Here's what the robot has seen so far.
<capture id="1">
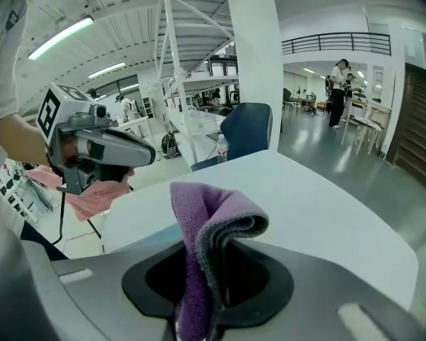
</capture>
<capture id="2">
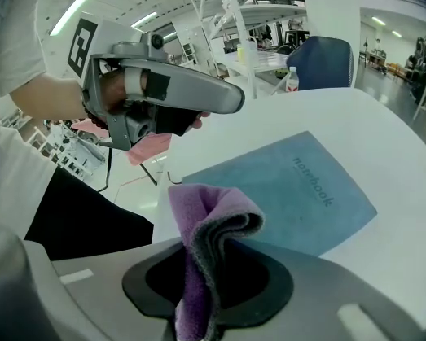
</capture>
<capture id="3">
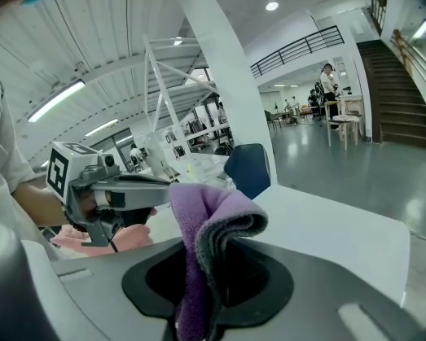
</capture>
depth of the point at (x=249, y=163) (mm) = 913
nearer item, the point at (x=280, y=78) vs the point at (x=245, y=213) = point at (x=245, y=213)
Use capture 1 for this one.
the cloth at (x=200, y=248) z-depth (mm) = 77
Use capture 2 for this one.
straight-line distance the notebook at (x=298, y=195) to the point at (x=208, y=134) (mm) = 192
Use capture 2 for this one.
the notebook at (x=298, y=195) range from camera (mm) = 122
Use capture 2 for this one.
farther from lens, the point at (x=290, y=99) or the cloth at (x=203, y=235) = point at (x=290, y=99)
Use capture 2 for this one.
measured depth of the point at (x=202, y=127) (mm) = 270
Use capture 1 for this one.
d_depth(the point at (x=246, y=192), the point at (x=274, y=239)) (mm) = 112
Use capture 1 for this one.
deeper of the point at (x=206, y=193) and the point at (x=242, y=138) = point at (x=242, y=138)
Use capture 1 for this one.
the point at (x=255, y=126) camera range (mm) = 707
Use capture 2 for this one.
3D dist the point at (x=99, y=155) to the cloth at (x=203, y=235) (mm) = 3394
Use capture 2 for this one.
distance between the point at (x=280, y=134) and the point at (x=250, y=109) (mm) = 110
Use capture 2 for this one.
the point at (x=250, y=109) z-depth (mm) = 262
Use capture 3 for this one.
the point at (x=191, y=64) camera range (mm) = 1254
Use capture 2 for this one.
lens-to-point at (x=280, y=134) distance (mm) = 191
